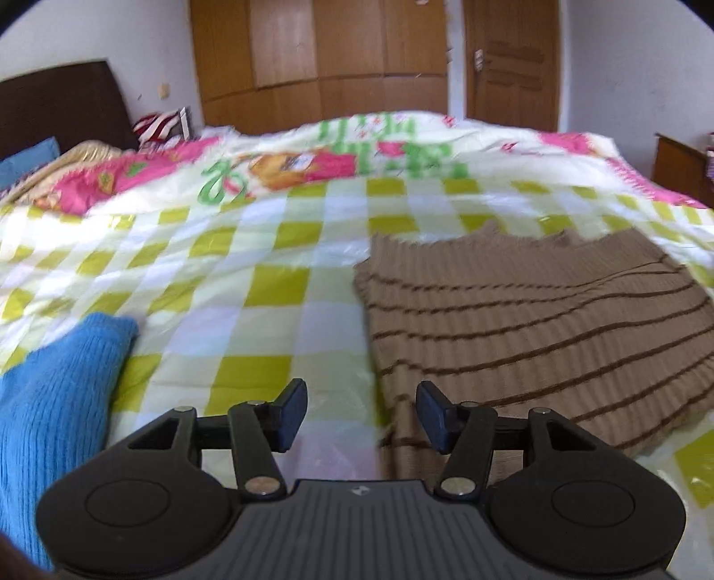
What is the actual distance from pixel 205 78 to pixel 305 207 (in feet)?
6.87

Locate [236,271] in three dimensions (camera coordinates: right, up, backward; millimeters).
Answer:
(-122, 38, -315)

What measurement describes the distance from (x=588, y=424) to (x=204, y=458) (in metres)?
0.23

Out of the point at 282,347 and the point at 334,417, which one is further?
the point at 282,347

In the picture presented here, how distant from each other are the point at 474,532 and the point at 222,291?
0.29 metres

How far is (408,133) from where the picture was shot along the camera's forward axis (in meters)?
0.82

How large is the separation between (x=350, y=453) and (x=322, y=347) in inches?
3.34

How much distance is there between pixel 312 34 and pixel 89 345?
216.4 cm

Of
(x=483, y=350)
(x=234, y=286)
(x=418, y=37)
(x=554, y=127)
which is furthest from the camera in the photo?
(x=554, y=127)

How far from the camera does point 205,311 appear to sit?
0.892 feet

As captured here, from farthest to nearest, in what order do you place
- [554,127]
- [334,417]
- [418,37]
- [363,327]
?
[554,127]
[418,37]
[363,327]
[334,417]

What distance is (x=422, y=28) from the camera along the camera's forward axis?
1.48 m

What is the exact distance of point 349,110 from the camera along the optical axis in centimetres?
185.2

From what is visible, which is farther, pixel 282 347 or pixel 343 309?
pixel 343 309

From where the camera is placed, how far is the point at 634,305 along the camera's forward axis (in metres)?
0.22

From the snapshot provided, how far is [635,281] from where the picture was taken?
255 millimetres

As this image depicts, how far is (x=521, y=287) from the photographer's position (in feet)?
0.88

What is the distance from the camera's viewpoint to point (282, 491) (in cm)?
5.9

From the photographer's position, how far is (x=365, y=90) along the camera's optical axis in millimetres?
1765

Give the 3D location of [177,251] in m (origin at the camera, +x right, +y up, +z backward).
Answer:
(-0.231, 0.075, -0.376)

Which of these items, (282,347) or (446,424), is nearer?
(446,424)

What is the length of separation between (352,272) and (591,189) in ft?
1.50

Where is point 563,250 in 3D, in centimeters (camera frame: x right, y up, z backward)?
(22.5, 6.6, -31.5)
